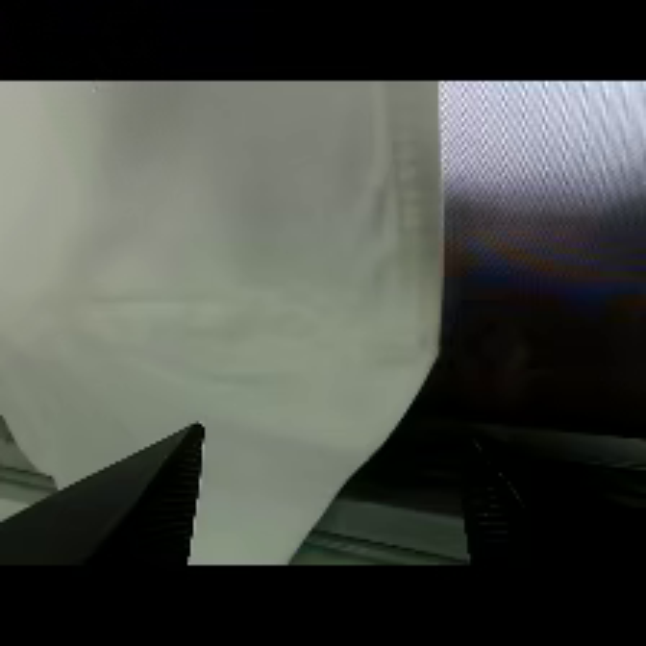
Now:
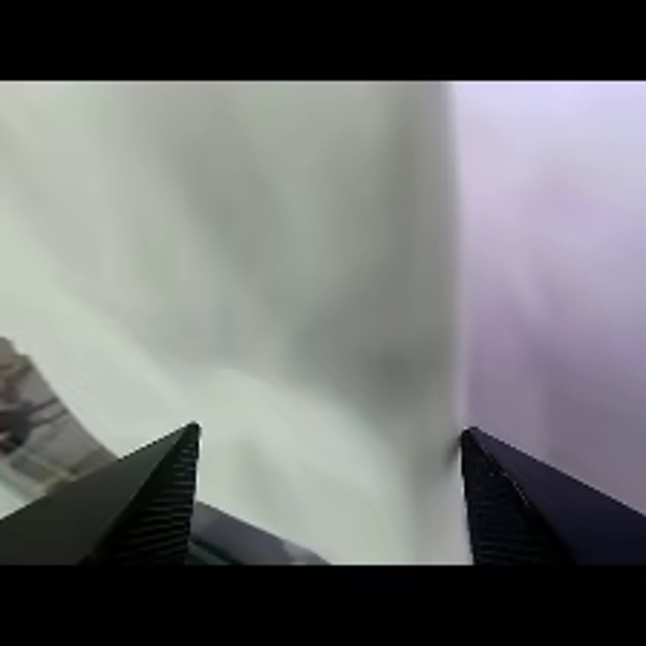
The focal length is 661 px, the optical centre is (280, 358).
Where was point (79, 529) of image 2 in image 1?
on the gripper
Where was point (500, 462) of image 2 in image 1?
on the gripper
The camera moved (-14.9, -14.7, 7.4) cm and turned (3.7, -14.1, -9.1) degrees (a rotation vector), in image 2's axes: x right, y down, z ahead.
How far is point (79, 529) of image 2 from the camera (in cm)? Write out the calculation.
Same point in image 1: it moves with the camera, so can't triangulate
Estimated depth ≈ 11.7 cm
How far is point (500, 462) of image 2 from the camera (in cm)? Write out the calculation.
Same point in image 1: it moves with the camera, so can't triangulate
Estimated depth ≈ 13.7 cm
